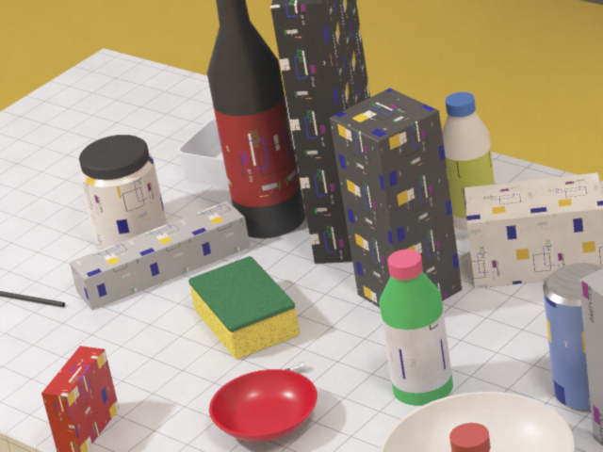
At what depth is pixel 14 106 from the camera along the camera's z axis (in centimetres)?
250.8

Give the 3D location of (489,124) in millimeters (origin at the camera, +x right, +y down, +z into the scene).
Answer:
(370, -199, 3970)

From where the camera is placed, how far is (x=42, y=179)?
7.670 feet

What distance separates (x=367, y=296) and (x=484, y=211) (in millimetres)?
145

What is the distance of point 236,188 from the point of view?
213.3 cm

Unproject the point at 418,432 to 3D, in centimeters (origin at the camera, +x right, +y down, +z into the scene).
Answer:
(10.4, 18.4, 179.5)

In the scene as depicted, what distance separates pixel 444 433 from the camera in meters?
1.801

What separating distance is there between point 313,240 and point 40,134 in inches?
19.66

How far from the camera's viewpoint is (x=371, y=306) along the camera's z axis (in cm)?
201.4

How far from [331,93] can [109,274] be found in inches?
11.92

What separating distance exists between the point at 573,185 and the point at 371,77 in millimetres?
2232

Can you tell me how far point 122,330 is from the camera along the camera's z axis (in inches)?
80.41

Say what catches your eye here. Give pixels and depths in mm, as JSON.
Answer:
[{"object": "jar", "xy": [121, 188], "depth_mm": 2124}, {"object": "bowl", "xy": [263, 404], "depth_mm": 1894}]

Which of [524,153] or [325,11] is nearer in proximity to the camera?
[325,11]

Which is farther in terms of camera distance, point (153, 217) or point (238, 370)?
point (153, 217)

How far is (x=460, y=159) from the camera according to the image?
206.2cm

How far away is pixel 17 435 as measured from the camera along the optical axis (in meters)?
1.916

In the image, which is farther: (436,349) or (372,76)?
(372,76)
